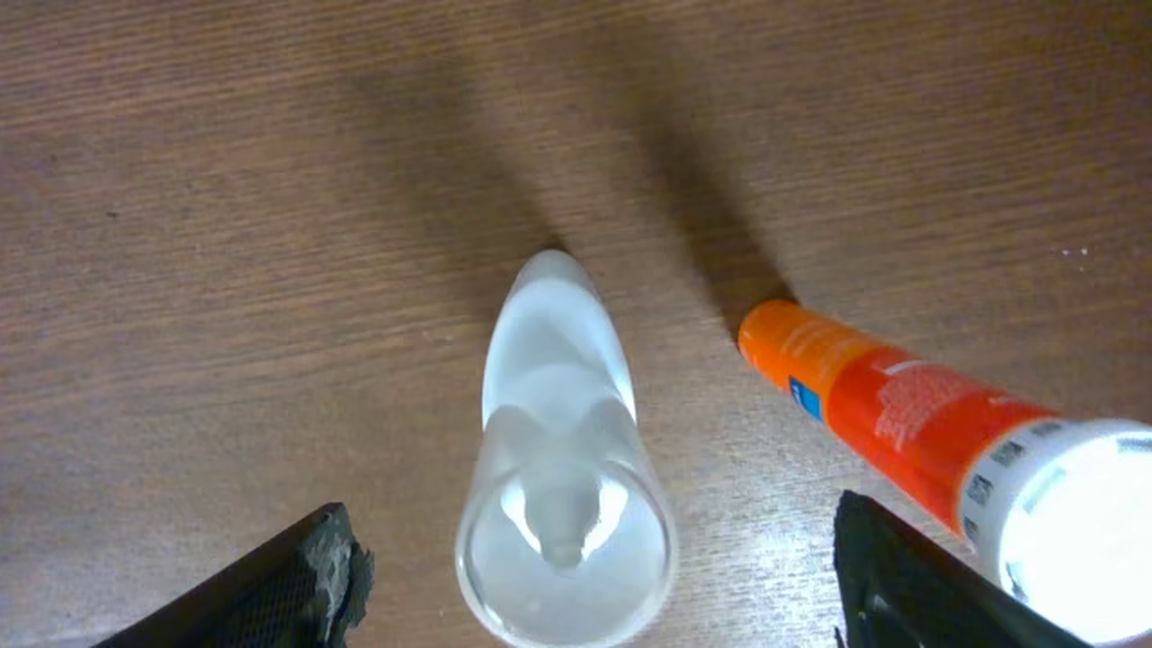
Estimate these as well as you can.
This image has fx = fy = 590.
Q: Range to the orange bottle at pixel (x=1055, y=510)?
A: 3.2 in
